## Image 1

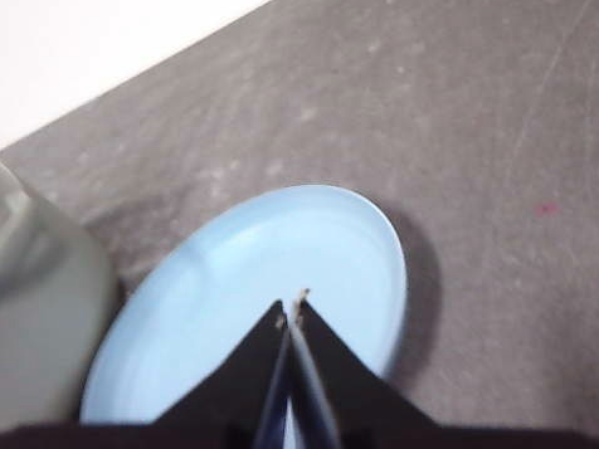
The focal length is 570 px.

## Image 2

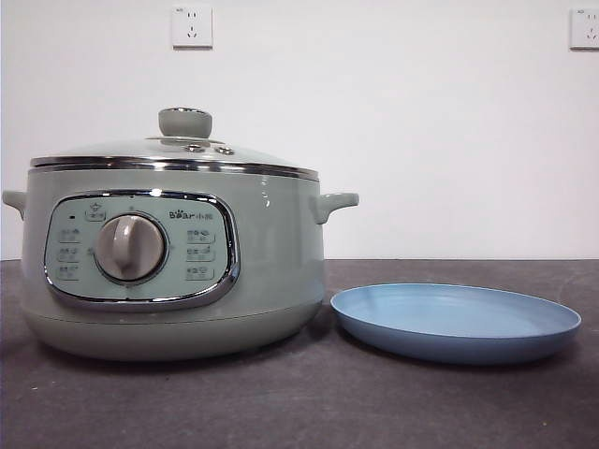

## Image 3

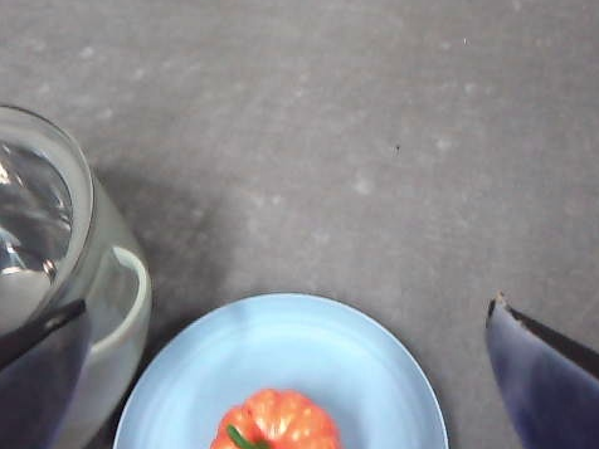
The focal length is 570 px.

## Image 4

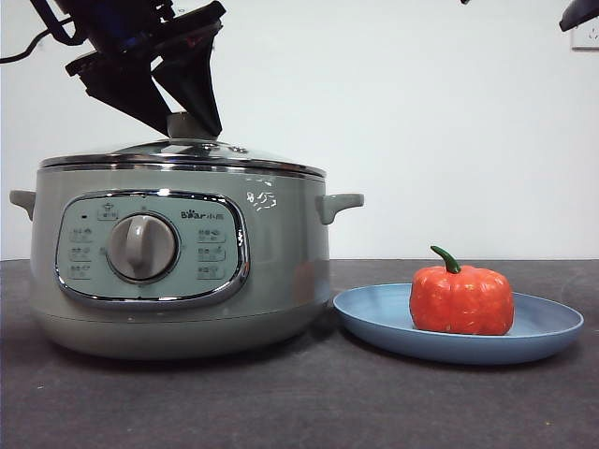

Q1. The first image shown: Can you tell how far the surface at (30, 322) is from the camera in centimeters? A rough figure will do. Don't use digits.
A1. Thirty-two centimetres

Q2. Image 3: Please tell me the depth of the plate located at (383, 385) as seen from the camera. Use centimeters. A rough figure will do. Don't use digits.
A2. Thirty-eight centimetres

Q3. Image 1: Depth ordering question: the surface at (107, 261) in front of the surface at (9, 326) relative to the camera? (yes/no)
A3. No

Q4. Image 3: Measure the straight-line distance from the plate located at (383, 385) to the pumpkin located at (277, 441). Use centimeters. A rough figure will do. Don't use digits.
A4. Ten centimetres

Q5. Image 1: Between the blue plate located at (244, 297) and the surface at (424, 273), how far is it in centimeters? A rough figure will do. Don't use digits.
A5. Twelve centimetres

